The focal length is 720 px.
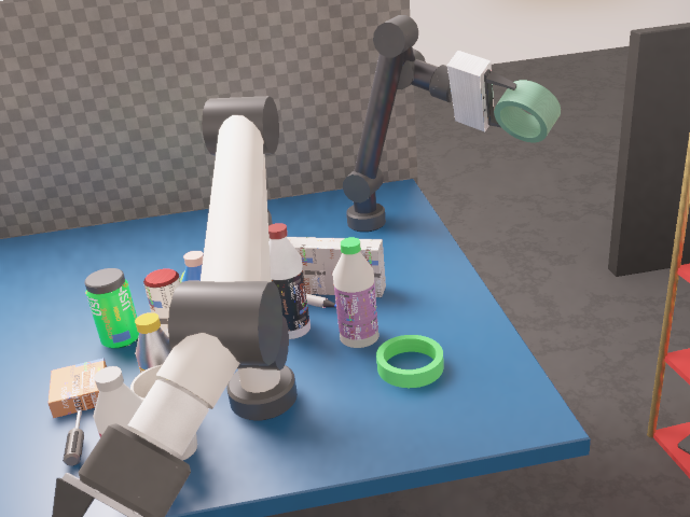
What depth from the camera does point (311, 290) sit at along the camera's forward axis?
1.249 m

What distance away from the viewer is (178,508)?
2.771 feet

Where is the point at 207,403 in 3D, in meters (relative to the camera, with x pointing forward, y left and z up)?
(0.588, 0.113, -0.119)

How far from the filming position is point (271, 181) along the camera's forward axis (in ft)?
5.333

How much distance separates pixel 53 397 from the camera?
1.011 metres

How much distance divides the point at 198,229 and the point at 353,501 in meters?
0.804

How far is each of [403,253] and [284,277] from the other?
341 millimetres

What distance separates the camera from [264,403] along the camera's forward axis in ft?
3.126

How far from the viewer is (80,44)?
1430 mm

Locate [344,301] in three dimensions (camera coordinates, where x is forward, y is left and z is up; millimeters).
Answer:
(1064, 1, -63)

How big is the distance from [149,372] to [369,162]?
65.1 centimetres

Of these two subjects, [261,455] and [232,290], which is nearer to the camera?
[232,290]

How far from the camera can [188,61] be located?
4.848 ft

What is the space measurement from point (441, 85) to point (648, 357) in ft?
4.487

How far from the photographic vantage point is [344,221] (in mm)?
1505

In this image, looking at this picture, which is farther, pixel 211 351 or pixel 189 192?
pixel 189 192

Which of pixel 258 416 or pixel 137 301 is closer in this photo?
pixel 258 416

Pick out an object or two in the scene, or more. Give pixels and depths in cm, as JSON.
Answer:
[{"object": "jar", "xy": [112, 307], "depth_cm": 111.7}, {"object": "bottle", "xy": [355, 296], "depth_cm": 105.5}]
